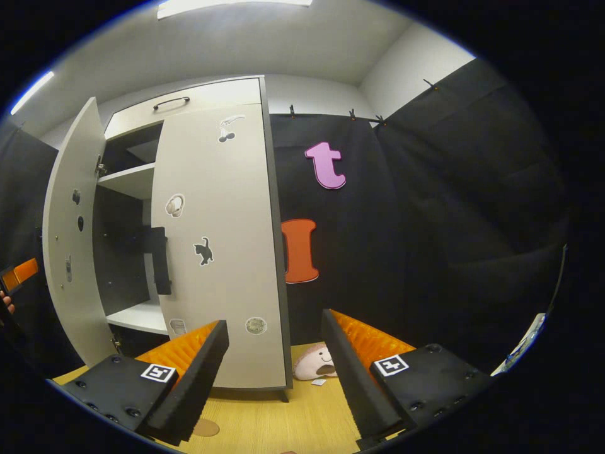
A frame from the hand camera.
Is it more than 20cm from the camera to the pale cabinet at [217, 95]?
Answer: yes
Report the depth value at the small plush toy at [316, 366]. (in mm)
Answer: Close to 588mm.
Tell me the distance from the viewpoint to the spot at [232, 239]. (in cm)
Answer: It's roughly 37.4cm from the lens.
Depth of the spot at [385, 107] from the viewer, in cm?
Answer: Looks like 144.7cm.
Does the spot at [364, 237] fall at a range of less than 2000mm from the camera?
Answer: yes
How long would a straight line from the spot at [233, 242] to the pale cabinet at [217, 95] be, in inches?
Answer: Somewhere around 18.1in.
